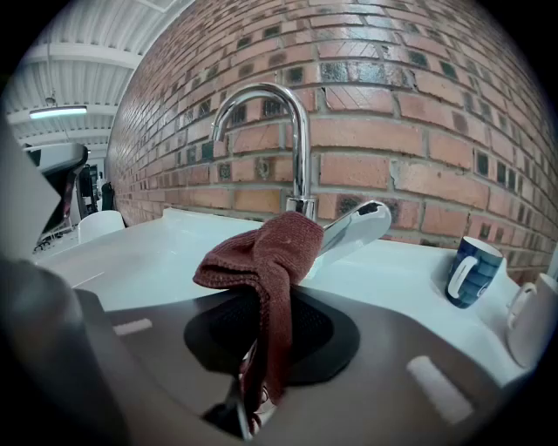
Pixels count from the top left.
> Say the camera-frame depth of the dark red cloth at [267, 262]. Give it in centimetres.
9.5 centimetres
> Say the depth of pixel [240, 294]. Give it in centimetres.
8.3 centimetres
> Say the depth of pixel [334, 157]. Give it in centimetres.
19.3 centimetres
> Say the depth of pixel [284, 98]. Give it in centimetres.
12.4 centimetres
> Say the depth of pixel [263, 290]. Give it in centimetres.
8.8 centimetres
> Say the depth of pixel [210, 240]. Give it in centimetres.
26.7 centimetres
